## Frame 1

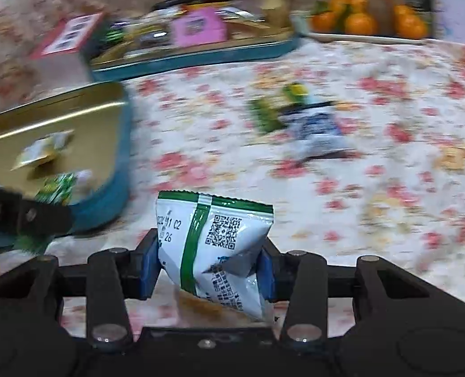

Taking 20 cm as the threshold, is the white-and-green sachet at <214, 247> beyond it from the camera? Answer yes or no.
No
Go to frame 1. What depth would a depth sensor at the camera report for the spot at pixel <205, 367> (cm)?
5.1 cm
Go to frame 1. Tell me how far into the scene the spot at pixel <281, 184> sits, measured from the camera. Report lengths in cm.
26.5 cm
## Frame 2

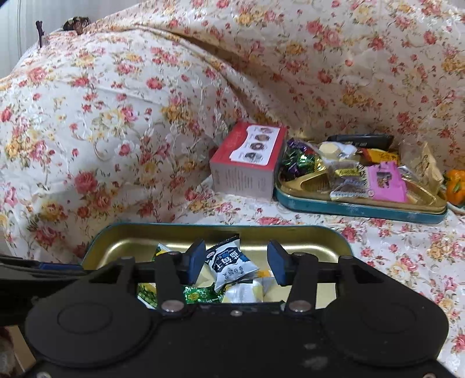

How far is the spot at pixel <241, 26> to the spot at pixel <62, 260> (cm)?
44.4 cm
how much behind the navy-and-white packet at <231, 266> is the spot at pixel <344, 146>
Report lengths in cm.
14.4 cm
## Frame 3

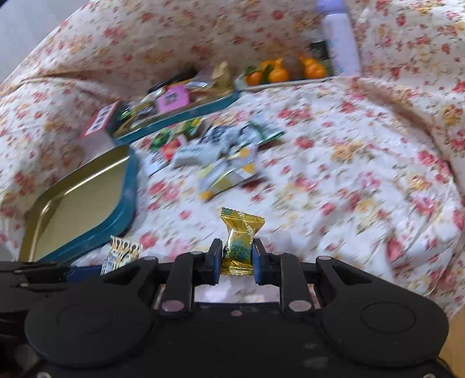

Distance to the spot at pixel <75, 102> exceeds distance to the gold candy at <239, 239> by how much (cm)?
30.3 cm
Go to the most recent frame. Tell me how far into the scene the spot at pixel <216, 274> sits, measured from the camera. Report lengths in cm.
9.1 cm
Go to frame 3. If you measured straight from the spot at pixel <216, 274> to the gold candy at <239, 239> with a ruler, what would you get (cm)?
5.1 cm
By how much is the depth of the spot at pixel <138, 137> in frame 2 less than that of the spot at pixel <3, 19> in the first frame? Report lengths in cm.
13.7 cm
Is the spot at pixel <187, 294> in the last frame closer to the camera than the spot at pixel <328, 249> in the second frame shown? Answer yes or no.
Yes
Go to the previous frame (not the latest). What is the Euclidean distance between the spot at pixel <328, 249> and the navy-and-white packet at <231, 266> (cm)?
11.9 cm
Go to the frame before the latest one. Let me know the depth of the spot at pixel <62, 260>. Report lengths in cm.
18.3 cm
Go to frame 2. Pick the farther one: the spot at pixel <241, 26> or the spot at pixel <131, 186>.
The spot at pixel <241, 26>
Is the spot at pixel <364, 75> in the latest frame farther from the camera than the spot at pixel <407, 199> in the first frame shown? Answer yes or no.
Yes
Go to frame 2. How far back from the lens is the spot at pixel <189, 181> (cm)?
37.0 cm
